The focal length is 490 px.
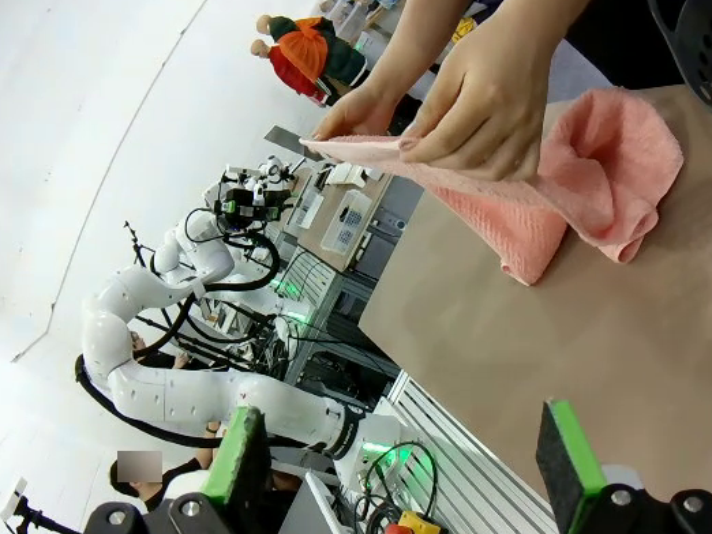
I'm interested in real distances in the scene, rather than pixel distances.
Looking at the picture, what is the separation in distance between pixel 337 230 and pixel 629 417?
6.582 ft

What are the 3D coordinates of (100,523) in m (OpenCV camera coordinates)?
(-0.058, 0.056, 0.089)

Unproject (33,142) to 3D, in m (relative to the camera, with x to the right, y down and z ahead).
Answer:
(-2.803, -1.091, 3.540)

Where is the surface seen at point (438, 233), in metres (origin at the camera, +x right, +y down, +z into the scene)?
(0.180, -0.074, 1.064)

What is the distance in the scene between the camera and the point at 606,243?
1.851 ft

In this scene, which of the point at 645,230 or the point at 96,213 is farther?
the point at 96,213

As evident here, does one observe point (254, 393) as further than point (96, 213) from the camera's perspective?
No

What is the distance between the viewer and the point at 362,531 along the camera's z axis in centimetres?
101.0

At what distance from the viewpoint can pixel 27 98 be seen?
342.8cm

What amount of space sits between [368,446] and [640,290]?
2.315 ft

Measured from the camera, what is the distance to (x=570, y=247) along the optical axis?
66.9cm

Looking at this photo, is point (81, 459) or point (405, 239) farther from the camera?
point (81, 459)

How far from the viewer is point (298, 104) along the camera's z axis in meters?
4.120

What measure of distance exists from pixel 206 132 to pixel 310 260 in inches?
79.47

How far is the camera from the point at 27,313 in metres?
3.837

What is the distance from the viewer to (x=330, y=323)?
92.06 inches

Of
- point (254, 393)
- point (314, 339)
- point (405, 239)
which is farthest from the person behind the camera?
point (314, 339)

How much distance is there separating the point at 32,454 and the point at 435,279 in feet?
9.438

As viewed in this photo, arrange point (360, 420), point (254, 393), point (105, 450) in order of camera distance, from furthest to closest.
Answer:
point (105, 450), point (360, 420), point (254, 393)

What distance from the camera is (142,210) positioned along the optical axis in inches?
156.44

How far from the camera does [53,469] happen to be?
246.3 cm

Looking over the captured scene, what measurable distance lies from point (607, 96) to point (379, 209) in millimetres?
1688

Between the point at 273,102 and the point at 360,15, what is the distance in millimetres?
1059
